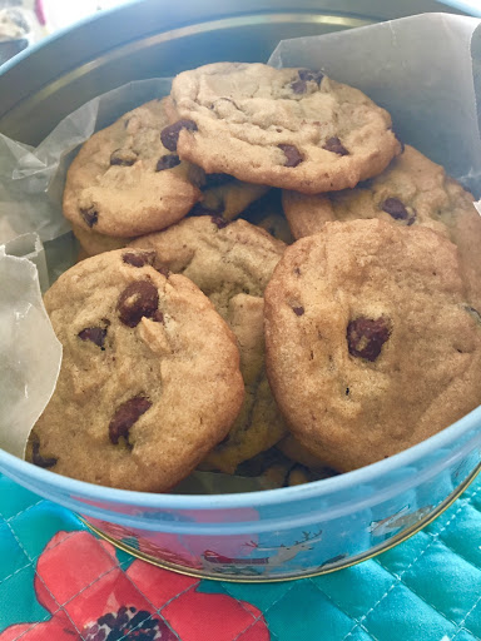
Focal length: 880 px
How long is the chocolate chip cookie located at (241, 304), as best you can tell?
Roughly 7.5 cm.
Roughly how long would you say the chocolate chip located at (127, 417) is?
That's around 1.5 cm.
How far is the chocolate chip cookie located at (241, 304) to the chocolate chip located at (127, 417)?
It comes to 5.0 cm.
